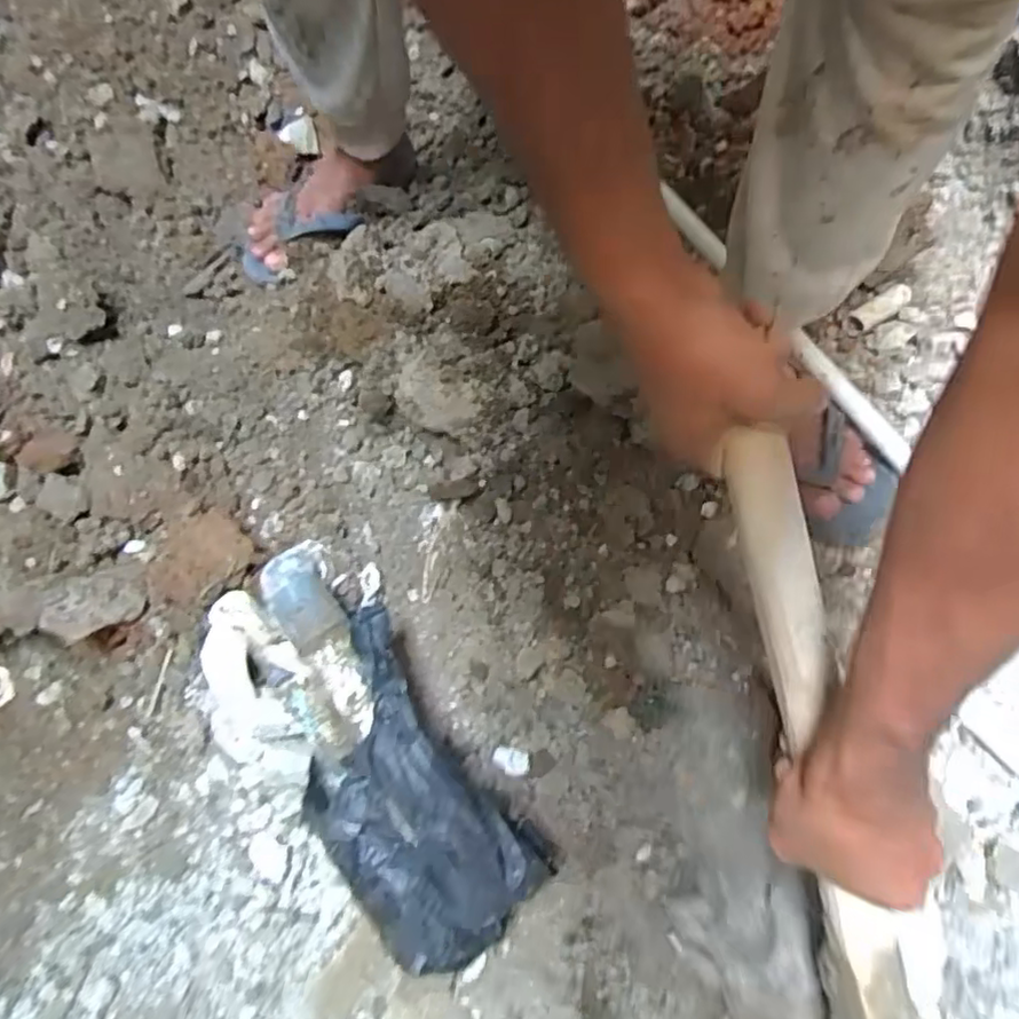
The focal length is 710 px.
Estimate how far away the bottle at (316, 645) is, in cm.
61.5
